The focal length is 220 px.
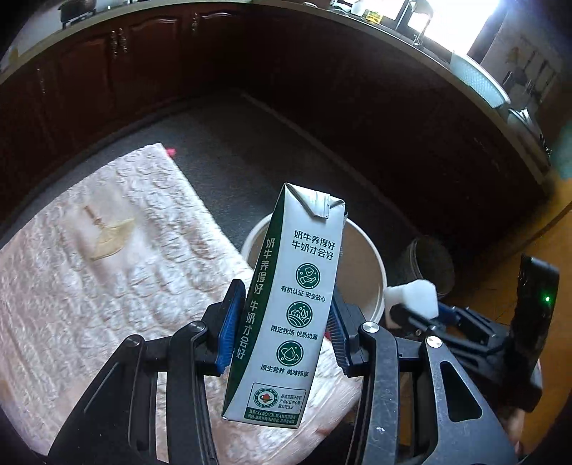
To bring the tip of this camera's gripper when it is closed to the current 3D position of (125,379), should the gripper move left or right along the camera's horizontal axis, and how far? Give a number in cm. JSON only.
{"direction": "left", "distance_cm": 5.0}

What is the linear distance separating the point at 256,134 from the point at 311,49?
0.590 meters

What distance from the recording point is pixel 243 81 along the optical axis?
4.054ft

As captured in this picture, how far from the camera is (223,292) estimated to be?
0.671ft

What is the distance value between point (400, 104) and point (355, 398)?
3.351 ft

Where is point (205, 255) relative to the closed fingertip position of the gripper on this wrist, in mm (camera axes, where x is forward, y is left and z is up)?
(93, 82, 12)

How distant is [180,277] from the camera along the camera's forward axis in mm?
209

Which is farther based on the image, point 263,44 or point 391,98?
point 263,44

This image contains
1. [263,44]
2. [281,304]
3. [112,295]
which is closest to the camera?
[281,304]

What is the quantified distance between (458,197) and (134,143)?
1684mm

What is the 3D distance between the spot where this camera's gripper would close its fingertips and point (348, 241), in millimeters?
339

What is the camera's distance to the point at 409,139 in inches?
31.92

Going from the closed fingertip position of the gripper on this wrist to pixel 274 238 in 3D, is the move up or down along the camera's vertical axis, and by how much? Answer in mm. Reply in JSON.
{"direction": "up", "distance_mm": 33}

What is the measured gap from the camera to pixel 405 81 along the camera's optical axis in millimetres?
649

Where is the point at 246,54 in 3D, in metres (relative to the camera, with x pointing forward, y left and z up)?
(1.062, 0.235, 1.150)

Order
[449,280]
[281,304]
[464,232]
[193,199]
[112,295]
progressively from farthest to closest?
[464,232], [449,280], [193,199], [112,295], [281,304]

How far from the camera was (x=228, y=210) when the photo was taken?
90.3 centimetres

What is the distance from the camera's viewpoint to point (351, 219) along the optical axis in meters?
1.025

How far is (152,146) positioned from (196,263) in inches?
9.09

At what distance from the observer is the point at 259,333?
81mm

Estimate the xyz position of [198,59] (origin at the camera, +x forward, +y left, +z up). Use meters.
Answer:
(0.925, 0.496, 1.027)

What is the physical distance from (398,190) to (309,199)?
1.087 metres

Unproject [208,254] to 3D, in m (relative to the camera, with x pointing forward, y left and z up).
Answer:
(0.225, 0.079, -0.021)

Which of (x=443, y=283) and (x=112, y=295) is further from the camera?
(x=443, y=283)

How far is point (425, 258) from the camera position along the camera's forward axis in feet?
2.761

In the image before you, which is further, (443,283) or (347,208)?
(347,208)

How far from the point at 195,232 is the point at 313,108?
3.652ft
